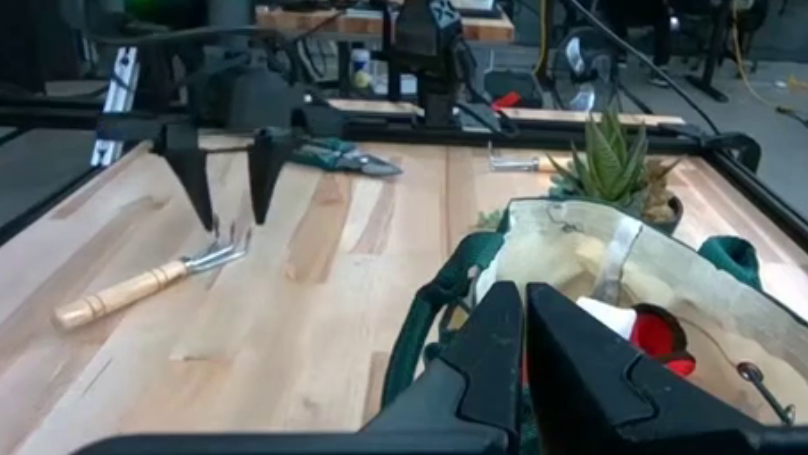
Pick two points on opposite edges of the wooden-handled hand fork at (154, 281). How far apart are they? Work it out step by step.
True span ~ 15.4 cm
Edge pixels: (54, 323), (248, 243)
Span in pixels = sqrt((248 - 54)**2 + (323 - 243)**2) = 210 px
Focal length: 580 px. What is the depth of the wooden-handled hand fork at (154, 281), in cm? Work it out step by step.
Distance from the camera = focal length * true span / span in pixels = 580 * 15.4 / 210 = 42.5 cm
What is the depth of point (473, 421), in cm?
5.9
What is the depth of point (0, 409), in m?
0.329
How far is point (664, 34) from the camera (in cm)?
430.4
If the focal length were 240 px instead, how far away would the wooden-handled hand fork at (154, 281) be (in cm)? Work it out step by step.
Distance from the camera = focal length * true span / span in pixels = 240 * 15.4 / 210 = 17.6 cm
